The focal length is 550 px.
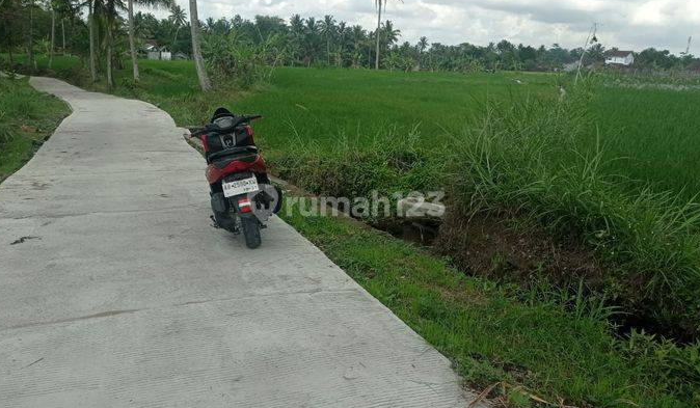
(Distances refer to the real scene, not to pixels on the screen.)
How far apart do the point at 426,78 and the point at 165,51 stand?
40191 mm

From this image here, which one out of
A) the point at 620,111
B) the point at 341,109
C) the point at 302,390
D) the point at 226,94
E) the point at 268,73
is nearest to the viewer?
the point at 302,390

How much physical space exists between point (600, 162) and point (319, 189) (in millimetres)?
2650

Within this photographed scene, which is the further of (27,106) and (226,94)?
(226,94)

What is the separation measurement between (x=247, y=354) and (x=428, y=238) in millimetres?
2967

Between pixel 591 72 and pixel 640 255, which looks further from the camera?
pixel 591 72

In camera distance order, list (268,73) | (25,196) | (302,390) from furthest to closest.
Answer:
(268,73)
(25,196)
(302,390)

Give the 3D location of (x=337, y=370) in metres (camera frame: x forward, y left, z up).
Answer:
(2.21, 0.05, -0.67)

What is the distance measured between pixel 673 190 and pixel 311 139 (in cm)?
411

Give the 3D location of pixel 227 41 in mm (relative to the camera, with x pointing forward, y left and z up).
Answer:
(20678, 4623, 6175)

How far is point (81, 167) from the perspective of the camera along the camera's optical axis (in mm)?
6176

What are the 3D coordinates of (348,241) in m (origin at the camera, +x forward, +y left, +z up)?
(4.08, 0.01, -0.28)

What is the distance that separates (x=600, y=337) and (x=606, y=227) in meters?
0.91

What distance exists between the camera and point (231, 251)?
12.1 ft

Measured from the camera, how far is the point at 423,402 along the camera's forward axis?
2022mm

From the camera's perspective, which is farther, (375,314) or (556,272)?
(556,272)

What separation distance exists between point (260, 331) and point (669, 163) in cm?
418

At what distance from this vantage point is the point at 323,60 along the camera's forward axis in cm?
6012

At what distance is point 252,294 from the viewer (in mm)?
2938

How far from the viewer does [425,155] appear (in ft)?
19.4

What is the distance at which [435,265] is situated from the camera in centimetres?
377

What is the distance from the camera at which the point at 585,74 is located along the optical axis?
5.58 metres

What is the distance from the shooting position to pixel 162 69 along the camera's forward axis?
29307mm
